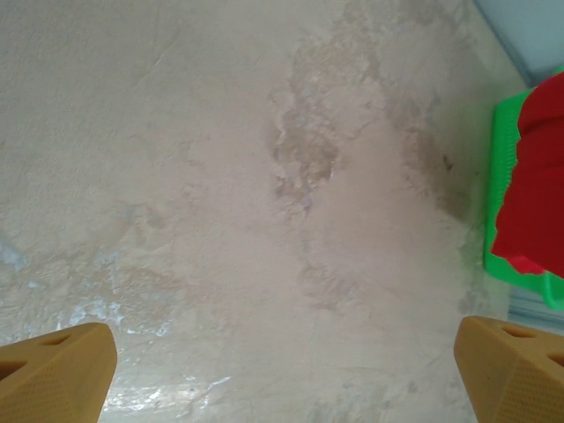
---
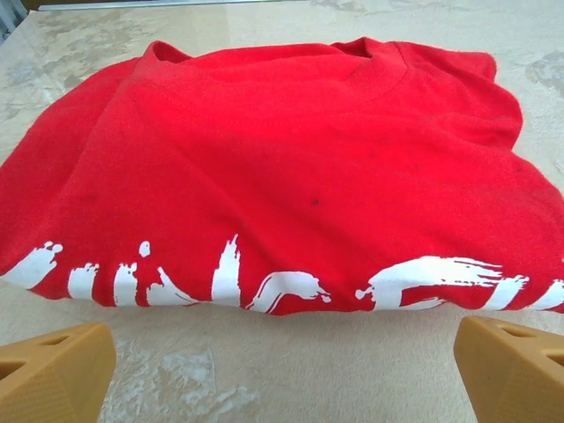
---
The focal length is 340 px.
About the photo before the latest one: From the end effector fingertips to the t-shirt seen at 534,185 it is 35.0 centimetres.
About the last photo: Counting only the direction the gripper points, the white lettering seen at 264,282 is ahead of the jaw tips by 4.1 centimetres.
